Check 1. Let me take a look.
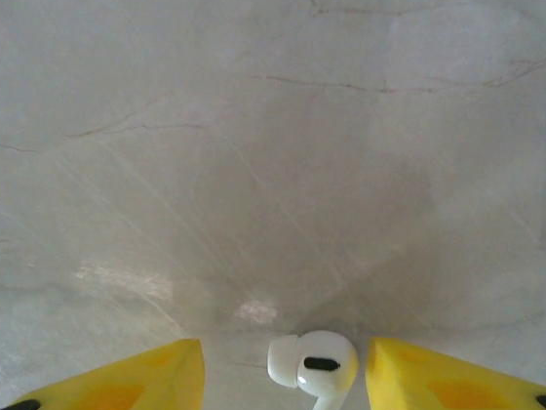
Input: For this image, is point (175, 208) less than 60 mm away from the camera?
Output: No
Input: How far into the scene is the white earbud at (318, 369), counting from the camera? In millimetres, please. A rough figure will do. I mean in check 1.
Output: Approximately 90 mm
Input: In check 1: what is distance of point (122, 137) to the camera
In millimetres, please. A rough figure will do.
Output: Approximately 85 mm
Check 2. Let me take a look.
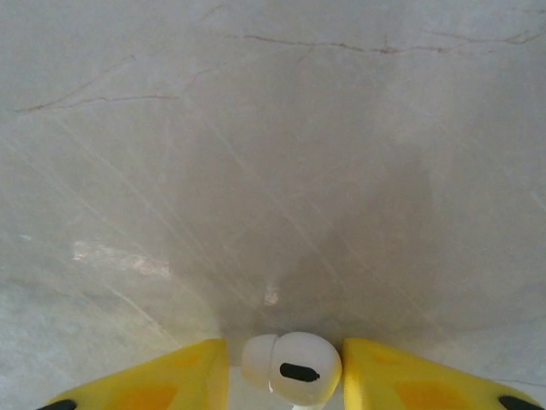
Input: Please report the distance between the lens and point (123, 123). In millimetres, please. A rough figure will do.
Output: Approximately 73 mm
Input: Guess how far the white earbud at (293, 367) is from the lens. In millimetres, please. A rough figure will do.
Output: Approximately 82 mm
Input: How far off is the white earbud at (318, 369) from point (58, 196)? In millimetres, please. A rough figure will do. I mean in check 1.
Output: Approximately 75 mm
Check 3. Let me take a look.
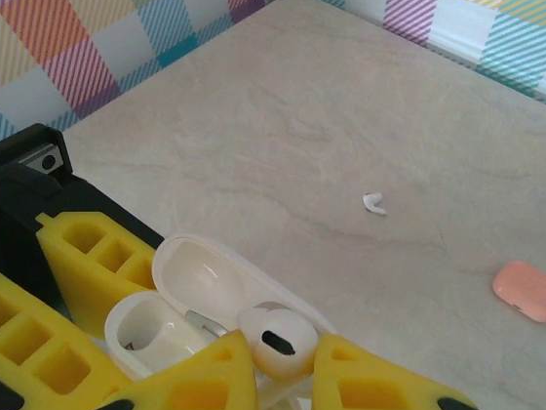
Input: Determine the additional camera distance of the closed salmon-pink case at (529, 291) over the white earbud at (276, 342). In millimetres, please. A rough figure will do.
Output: Approximately 271 mm
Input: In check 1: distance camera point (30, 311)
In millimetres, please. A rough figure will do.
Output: Approximately 106 mm
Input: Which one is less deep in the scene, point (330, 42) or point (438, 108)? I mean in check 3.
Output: Point (438, 108)
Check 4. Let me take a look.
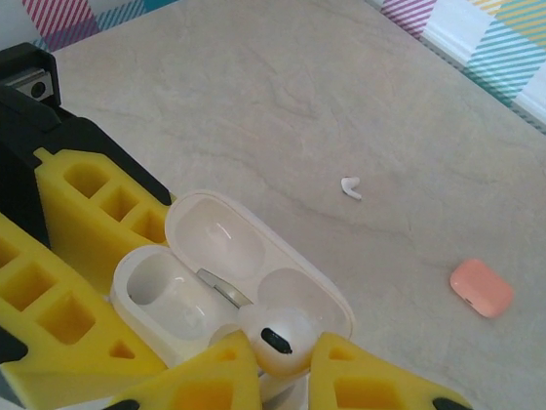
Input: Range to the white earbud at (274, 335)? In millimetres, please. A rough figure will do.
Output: Approximately 85 mm
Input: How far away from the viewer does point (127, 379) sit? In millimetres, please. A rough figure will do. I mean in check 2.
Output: Approximately 71 mm
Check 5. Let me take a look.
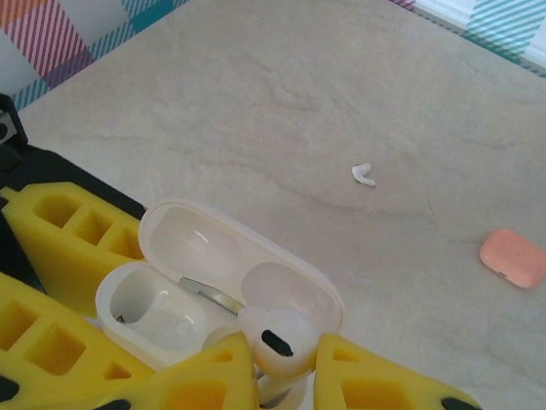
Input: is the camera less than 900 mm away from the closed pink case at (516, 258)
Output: Yes
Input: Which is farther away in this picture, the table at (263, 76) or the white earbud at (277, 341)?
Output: The table
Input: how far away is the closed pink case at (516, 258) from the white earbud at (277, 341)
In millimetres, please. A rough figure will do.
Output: Approximately 373 mm
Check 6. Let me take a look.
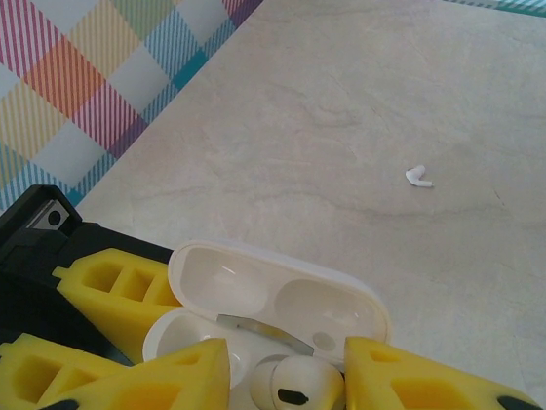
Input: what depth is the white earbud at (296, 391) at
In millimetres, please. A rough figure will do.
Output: Approximately 84 mm
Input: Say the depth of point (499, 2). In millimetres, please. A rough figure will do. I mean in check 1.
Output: Approximately 70 mm
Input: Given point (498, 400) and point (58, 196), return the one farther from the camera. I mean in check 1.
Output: Point (58, 196)
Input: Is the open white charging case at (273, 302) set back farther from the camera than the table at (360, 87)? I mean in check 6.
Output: No
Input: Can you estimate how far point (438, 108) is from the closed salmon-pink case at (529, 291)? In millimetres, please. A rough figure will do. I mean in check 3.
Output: Approximately 272 mm
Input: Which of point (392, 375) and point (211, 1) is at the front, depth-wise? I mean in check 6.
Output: Point (392, 375)
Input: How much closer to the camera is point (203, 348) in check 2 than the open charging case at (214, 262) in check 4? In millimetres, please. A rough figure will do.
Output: 22 mm
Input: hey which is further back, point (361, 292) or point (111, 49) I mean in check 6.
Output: Point (111, 49)
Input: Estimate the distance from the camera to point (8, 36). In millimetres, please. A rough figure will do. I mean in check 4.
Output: Approximately 564 mm
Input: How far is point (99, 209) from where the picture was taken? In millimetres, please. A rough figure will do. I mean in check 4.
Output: Approximately 108 mm
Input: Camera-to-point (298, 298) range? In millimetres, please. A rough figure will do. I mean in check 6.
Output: Approximately 97 mm
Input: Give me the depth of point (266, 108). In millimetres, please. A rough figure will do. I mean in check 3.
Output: Approximately 569 mm
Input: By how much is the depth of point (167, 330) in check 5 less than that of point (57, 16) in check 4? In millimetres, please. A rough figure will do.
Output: 489 mm
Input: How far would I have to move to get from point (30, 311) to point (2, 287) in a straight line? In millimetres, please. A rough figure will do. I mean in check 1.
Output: Approximately 10 mm
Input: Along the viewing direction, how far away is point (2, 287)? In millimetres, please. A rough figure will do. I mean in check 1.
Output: Approximately 104 mm
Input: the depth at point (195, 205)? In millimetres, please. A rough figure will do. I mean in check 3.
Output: Approximately 489 mm
